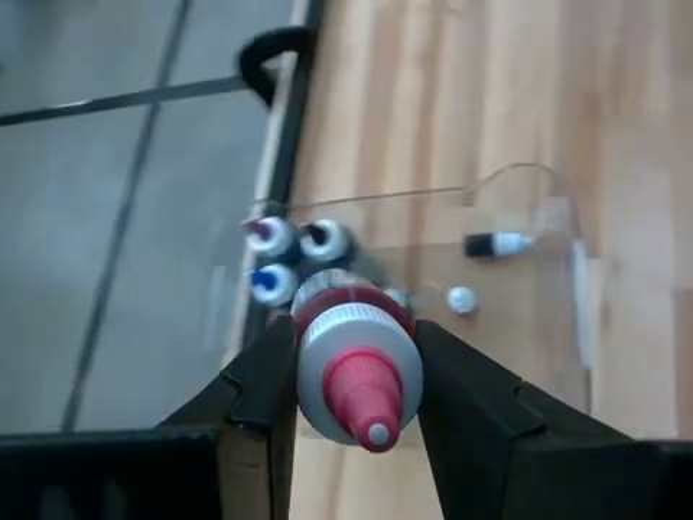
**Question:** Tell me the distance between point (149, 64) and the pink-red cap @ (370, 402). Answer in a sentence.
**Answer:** From point (149, 64) to the pink-red cap @ (370, 402) it is 238.1 centimeters.

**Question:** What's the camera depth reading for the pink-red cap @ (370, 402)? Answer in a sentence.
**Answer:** In this image, the depth of the pink-red cap @ (370, 402) is roughly 7.7 centimeters.

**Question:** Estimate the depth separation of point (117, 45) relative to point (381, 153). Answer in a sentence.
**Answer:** The range offset of point (117, 45) beyond point (381, 153) is 175.7 centimeters.

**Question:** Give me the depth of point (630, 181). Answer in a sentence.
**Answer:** In this image, the depth of point (630, 181) is roughly 36.3 centimeters.

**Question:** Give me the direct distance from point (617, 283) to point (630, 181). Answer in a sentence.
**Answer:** The estimated distance from point (630, 181) to point (617, 283) is 8.2 centimeters.

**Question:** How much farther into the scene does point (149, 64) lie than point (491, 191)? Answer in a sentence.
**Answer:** The difference in camera distance, point (149, 64) minus point (491, 191), is 168.1 centimeters.

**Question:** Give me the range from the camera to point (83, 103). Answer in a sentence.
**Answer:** Seen from the camera, point (83, 103) lies at a depth of 219.1 centimeters.

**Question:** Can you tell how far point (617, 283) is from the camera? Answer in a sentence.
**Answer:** In camera coordinates, point (617, 283) has a depth of 34.5 centimeters.

